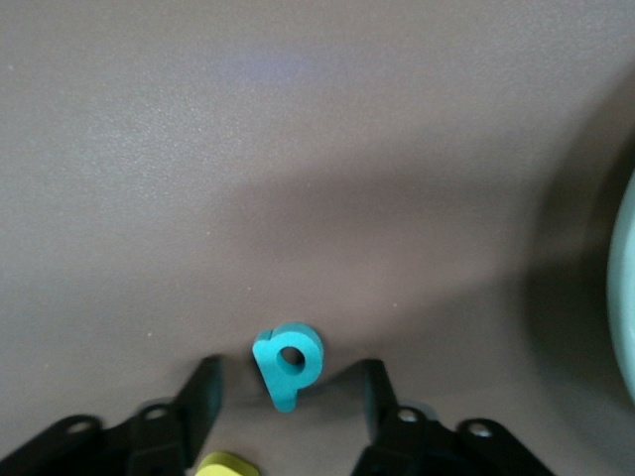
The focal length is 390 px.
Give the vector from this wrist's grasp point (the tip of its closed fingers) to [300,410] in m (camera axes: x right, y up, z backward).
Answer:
(0.003, -0.010, 0.008)

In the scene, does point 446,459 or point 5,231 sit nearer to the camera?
point 446,459

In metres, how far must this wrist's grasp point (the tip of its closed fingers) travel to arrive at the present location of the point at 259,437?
0.028

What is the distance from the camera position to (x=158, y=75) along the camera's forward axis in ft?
0.445

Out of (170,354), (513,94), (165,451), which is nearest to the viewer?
(165,451)

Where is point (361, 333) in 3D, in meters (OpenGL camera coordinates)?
(0.016, -0.037, -0.150)

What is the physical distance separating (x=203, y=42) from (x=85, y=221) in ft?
0.263

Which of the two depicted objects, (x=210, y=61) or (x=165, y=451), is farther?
(x=210, y=61)

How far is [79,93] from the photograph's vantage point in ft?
0.451

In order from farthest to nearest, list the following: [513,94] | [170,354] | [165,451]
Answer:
1. [170,354]
2. [513,94]
3. [165,451]

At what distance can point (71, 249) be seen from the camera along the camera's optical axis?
14.8cm

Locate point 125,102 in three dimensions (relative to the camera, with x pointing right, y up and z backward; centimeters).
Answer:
(-7.0, 5.0, -13.8)

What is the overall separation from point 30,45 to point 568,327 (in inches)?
8.75

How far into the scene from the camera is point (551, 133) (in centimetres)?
13.3

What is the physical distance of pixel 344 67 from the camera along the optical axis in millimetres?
133

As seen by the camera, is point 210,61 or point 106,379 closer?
point 210,61

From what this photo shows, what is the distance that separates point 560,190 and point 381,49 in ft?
0.265

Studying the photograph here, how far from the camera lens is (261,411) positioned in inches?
6.18

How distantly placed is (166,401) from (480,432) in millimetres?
121

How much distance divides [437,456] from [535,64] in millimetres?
129

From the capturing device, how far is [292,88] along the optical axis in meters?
0.135

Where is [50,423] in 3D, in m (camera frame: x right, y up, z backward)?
(-0.115, -0.078, -0.161)

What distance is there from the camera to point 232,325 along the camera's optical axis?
15.1 cm

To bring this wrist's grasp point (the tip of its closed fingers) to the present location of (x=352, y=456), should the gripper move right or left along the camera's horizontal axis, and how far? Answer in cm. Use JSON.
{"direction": "right", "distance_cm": 2.4}

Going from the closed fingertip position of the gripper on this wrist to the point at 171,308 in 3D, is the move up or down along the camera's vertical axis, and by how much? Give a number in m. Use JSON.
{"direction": "up", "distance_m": 0.032}

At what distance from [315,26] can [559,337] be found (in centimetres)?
14.5

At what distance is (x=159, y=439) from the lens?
0.336ft
